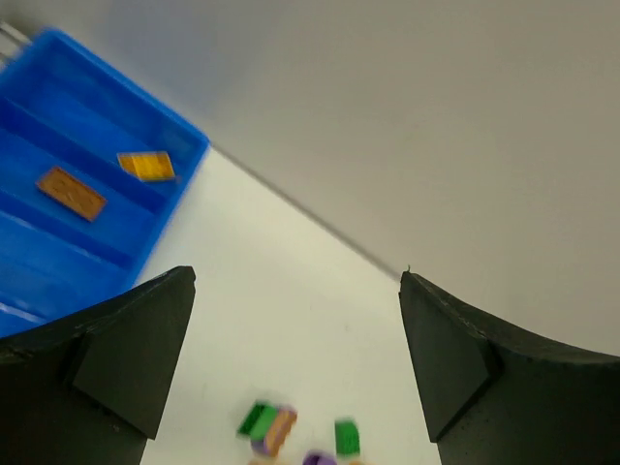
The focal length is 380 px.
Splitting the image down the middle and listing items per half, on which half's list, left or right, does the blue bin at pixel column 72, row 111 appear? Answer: Left
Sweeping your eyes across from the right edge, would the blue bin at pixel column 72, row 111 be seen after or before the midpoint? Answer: After
